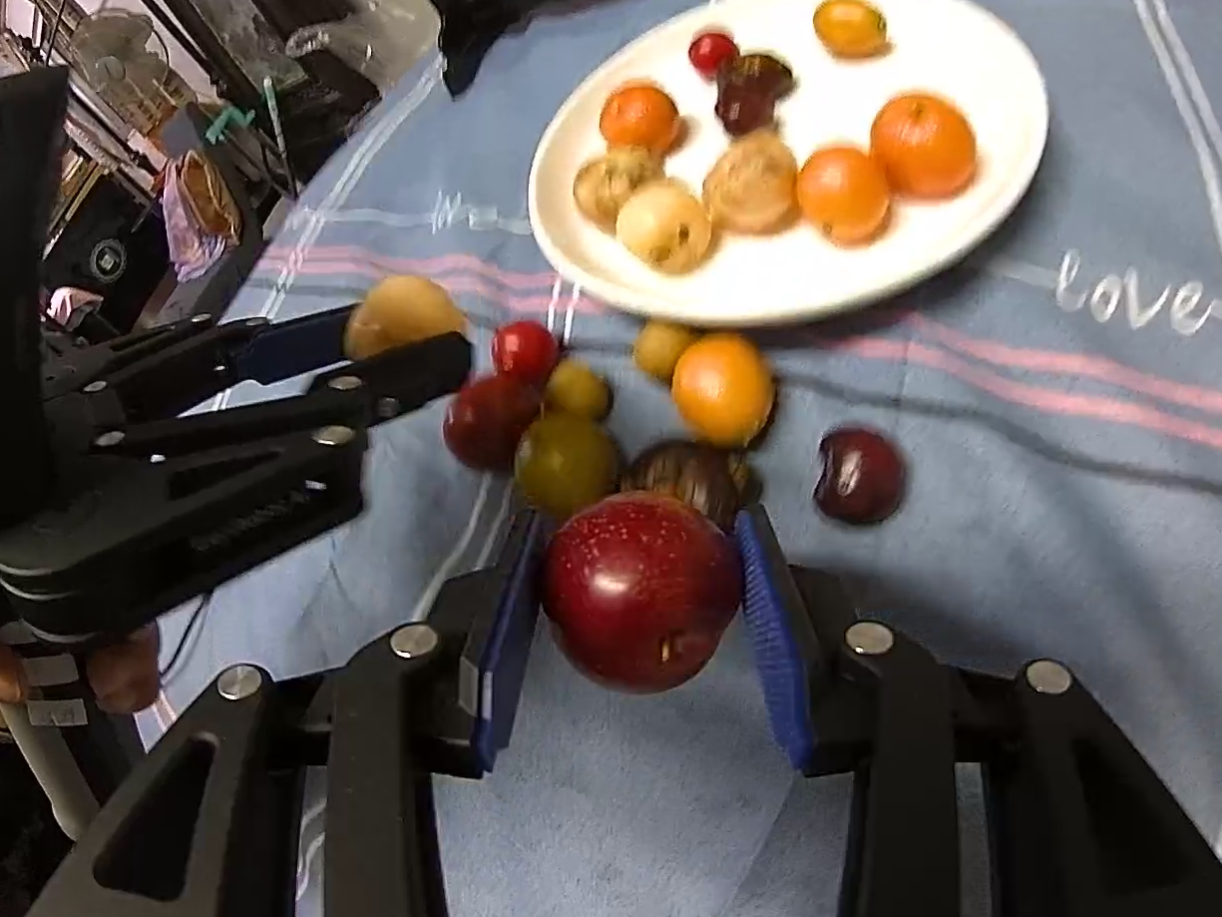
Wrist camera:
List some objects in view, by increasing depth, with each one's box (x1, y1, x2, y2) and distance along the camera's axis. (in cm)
1. dark brown fruit: [620, 439, 751, 531]; 19.7 cm
2. green round fruit: [515, 412, 620, 520]; 21.5 cm
3. green round fruit: [544, 358, 611, 421]; 24.5 cm
4. red cherry tomato: [491, 320, 560, 388]; 26.2 cm
5. dark brown fruit: [717, 52, 795, 101]; 29.4 cm
6. red cherry tomato: [688, 30, 739, 81]; 31.8 cm

